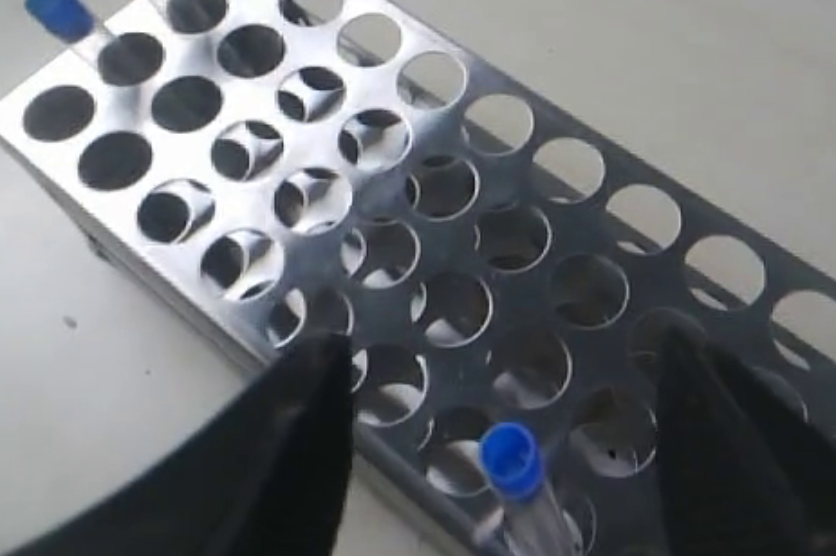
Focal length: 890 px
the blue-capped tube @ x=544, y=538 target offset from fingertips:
Right by 0.8 cm, down by 7.5 cm, forward by 5.2 cm.
